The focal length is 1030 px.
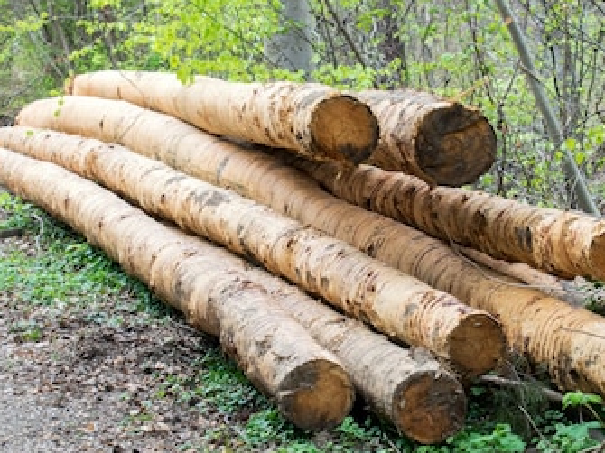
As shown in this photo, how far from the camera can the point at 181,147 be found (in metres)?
8.95

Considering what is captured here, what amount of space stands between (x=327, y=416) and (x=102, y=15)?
986cm

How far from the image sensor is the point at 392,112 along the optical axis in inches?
254

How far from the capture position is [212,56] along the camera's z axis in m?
9.63

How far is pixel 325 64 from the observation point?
34.0ft

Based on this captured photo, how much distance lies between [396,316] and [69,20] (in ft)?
39.6

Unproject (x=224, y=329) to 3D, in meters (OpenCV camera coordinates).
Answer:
(-0.49, 0.65, 6.56)

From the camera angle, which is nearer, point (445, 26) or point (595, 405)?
point (595, 405)

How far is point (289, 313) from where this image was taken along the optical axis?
6.65 m

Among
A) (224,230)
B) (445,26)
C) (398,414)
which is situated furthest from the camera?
(445,26)

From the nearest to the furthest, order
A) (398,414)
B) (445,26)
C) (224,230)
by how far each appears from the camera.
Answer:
(398,414), (224,230), (445,26)

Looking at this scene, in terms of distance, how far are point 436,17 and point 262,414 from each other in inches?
219

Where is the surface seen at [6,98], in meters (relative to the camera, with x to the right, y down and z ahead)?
(-4.95, -2.15, 17.44)

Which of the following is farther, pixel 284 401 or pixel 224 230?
pixel 224 230

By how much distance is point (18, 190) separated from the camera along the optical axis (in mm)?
11046

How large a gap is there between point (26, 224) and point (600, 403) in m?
6.75

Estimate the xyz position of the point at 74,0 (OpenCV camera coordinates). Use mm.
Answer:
(-3623, -3599, 16553)

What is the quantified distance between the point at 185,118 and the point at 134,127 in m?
0.90

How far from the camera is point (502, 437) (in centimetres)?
546

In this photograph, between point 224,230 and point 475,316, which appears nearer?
point 475,316

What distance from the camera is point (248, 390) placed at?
641 cm

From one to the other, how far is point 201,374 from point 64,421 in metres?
1.01

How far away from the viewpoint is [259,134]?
7.57 meters
